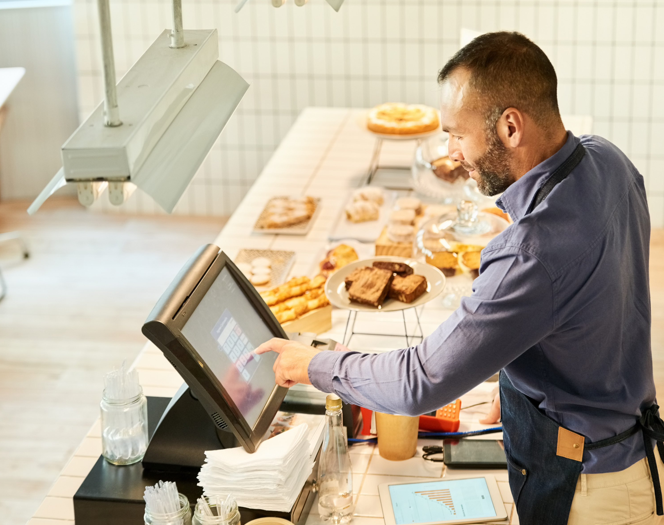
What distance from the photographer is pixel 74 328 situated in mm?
4549

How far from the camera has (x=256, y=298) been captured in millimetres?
2035

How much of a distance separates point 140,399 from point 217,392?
1.00 ft

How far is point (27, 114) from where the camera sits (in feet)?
19.6

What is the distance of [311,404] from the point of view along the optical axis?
85.2 inches

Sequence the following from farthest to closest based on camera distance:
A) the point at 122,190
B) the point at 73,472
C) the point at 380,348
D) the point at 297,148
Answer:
the point at 297,148 → the point at 380,348 → the point at 73,472 → the point at 122,190

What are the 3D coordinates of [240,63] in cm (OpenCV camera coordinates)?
(-57, -123, 566)

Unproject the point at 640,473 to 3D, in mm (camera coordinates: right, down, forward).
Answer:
(603, 412, 1802)

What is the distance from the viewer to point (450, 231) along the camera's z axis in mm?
3008

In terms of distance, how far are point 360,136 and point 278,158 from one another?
52cm

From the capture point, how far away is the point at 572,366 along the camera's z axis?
1.68 m

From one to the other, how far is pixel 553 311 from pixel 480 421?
2.39 ft

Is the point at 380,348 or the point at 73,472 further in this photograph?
the point at 380,348

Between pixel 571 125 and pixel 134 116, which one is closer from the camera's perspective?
pixel 134 116

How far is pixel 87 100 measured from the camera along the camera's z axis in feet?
19.2

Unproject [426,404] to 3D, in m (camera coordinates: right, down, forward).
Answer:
(0.17, 0.26, 1.68)

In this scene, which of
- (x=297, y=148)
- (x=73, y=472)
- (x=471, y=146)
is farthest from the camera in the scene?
(x=297, y=148)

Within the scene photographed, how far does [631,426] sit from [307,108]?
12.7 feet

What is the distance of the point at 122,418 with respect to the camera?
6.38ft

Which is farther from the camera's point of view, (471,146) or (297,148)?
(297,148)

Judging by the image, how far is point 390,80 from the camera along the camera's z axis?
18.2 feet

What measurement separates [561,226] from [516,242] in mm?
90

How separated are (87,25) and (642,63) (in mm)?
3318
